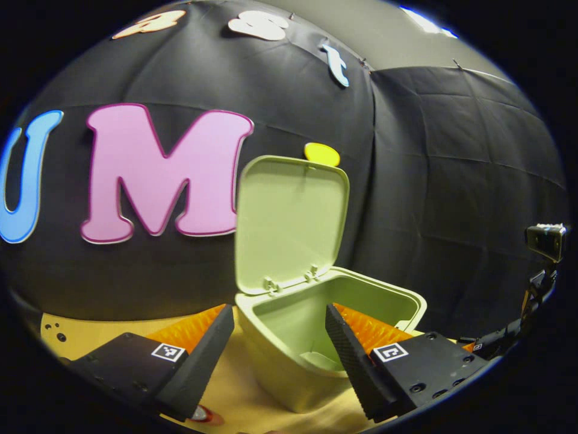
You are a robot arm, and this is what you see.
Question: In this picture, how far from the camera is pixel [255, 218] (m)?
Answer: 0.21m

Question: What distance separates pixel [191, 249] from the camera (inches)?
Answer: 15in

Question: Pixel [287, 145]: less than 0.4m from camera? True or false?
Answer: False

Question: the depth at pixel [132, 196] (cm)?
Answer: 27cm

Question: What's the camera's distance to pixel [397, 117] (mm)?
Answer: 637mm

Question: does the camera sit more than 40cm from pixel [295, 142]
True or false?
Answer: True

